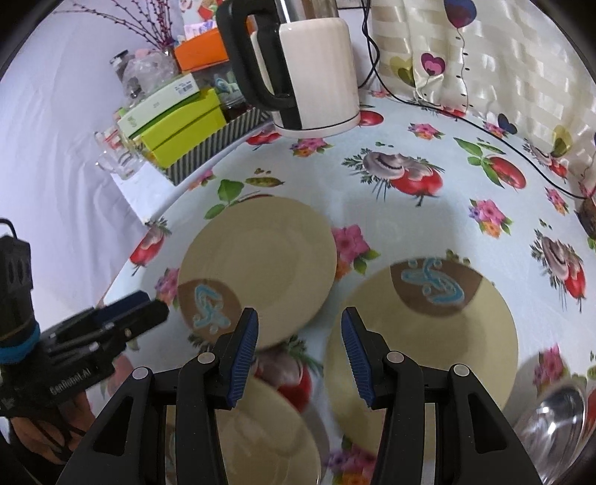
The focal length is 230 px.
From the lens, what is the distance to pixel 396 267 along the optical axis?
0.158m

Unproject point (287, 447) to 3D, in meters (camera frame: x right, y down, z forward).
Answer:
(-0.007, 0.135, 0.107)

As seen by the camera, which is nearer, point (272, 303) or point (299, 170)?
point (272, 303)

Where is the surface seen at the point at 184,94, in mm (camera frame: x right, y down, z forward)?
(-181, -241, 281)

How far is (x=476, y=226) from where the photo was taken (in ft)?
0.584

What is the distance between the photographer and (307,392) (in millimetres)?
138

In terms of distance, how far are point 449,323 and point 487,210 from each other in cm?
14.3

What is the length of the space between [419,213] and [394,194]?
3.5 centimetres

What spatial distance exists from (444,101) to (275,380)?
0.504 meters

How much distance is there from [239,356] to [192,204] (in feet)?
0.850

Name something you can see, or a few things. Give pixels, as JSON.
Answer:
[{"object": "curtain", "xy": [504, 74]}]

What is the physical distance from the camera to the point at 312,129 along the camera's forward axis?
301 mm

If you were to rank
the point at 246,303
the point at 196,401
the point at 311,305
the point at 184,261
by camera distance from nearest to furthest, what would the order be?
the point at 196,401 → the point at 311,305 → the point at 246,303 → the point at 184,261

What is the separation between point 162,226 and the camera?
0.278m

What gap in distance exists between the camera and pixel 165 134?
12.00 inches

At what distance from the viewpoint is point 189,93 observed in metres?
0.285

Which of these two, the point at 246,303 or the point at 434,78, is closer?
the point at 246,303

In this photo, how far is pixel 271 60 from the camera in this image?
0.222 m
